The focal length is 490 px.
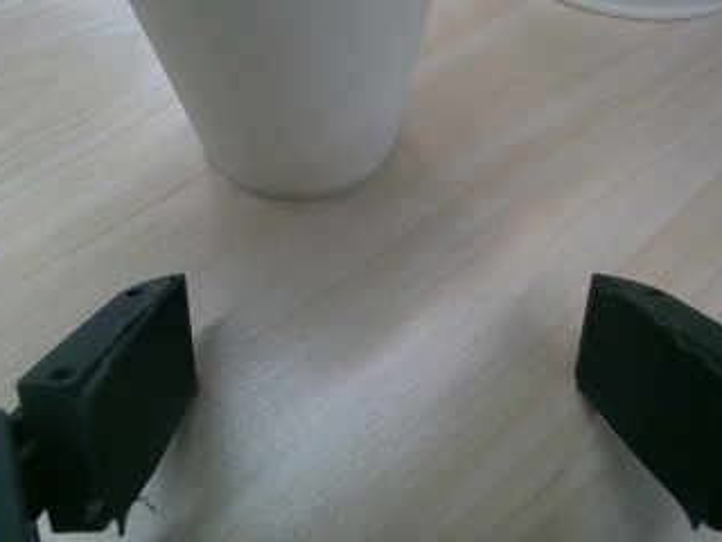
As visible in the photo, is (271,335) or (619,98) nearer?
(271,335)

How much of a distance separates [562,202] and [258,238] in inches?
3.22

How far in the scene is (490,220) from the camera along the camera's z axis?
13.0 cm

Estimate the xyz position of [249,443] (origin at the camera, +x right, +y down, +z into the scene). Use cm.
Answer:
(-2.4, 3.7, 10.4)

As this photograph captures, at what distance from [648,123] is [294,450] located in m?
0.14

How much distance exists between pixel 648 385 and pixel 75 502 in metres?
0.08

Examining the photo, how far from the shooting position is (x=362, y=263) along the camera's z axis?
123mm

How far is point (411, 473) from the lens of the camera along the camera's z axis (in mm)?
102

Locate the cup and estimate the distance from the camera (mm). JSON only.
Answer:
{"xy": [289, 91], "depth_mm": 98}

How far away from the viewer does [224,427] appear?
10.5cm

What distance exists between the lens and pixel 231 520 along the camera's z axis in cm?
9.6

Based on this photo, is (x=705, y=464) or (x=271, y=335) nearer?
(x=705, y=464)

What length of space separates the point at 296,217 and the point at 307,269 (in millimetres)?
16

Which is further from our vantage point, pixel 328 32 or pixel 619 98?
pixel 619 98

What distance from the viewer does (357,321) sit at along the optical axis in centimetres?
11.6

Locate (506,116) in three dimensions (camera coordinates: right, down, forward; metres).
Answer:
(0.043, -0.045, 0.146)

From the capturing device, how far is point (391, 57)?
10.2 cm

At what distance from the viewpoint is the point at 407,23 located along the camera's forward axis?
3.85 inches
